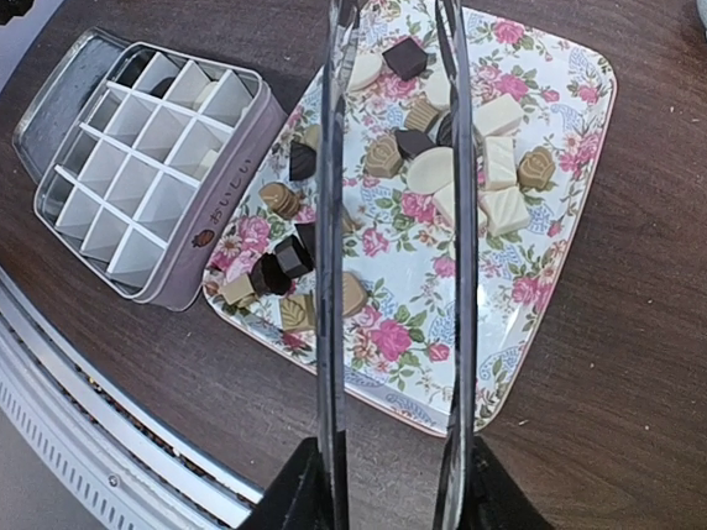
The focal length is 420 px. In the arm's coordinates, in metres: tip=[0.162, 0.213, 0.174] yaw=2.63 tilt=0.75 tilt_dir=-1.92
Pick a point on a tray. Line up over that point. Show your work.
Tray: pixel (399, 339)
Spot straight below the gripper: (432, 401)
Offset right in the image ≈ -0.019 m
Offset up in the image ≈ 0.040 m
Image right, in the arm's axes = (cos(yaw), sin(yaw)) = (cos(2.63), sin(2.63)) = (-0.872, 0.490)
Image up, in the arm's axes = (-sin(yaw), cos(yaw)) = (-0.490, -0.872)
Move = offset right × image right + offset up × image up = -0.019 × (-0.872, 0.490) + 0.040 × (-0.490, -0.872) = (-0.003, -0.044) m
Goal = tip + move = (0.162, 0.213) + (-0.003, -0.044) = (0.159, 0.169) m
Distance to move = √((-0.003)² + (-0.044)²) = 0.044 m
Lined up to begin with (within 0.02 m)? 0.044 ≥ 0.02, so no
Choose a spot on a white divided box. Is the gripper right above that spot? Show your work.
White divided box: pixel (145, 150)
Spot straight below the gripper: (432, 401)
Offset right in the image ≈ -0.212 m
Offset up in the image ≈ 0.178 m
Image right, in the arm's axes = (cos(yaw), sin(yaw)) = (cos(2.63), sin(2.63)) = (-0.872, 0.490)
Image up, in the arm's axes = (-sin(yaw), cos(yaw)) = (-0.490, -0.872)
Move = offset right × image right + offset up × image up = -0.212 × (-0.872, 0.490) + 0.178 × (-0.490, -0.872) = (0.098, -0.259) m
Goal = tip + move = (0.162, 0.213) + (0.098, -0.259) = (0.260, -0.046) m
Distance to move = √(0.098² + (-0.259)²) = 0.277 m
Lined up (within 0.02 m)? 0.277 ≥ 0.02, so no
